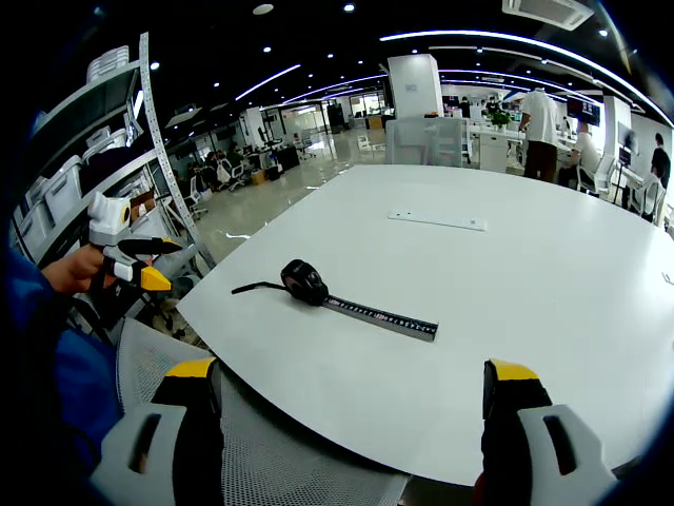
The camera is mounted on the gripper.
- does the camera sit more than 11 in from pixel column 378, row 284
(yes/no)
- Yes.
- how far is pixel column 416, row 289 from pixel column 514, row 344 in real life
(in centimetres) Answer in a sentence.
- The direct distance between pixel column 514, row 344 and pixel column 416, row 289 works out to 22.1 cm.
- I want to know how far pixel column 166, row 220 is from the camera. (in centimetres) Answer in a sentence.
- The estimated depth of pixel column 166, row 220 from the camera is 116.9 cm.
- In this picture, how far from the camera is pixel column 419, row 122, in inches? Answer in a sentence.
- From where the picture was taken, pixel column 419, row 122 is about 40.9 in away.
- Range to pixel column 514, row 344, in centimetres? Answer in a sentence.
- Looking through the camera, pixel column 514, row 344 is about 27.3 cm away.
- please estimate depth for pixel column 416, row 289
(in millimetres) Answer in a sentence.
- Along the camera's viewing axis, pixel column 416, row 289 is 423 mm out.
